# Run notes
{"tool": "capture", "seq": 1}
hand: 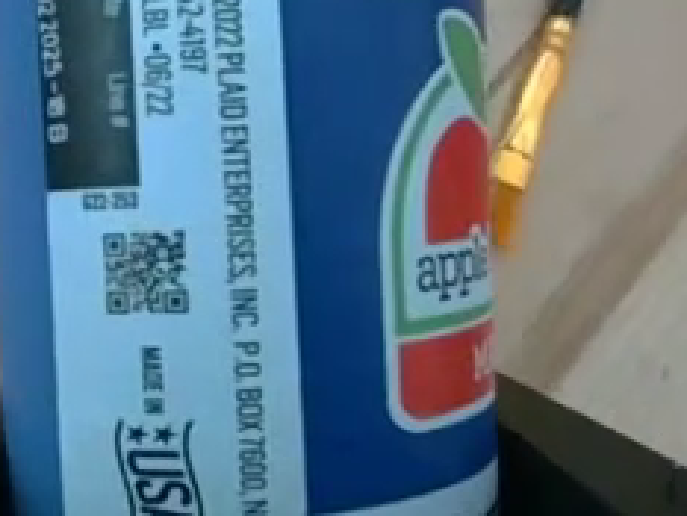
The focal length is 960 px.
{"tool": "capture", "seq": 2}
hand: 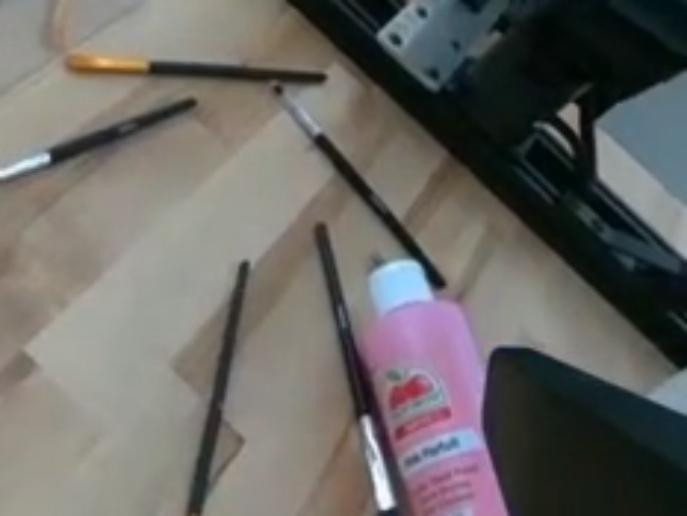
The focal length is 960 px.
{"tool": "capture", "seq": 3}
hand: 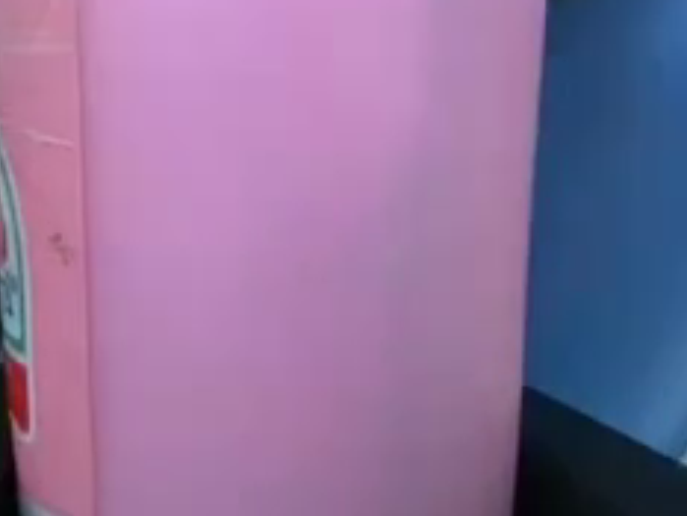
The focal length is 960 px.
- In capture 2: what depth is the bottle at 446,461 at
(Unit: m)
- 0.394 m
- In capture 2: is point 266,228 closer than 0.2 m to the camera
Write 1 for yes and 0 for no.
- 0
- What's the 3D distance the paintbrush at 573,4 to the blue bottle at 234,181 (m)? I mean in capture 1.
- 0.129 m
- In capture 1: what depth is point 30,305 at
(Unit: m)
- 0.067 m
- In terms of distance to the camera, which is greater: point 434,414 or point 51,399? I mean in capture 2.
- Point 434,414
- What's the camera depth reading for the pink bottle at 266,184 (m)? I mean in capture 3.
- 0.062 m
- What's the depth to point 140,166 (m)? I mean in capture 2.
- 0.428 m
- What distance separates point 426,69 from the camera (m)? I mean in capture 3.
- 0.064 m
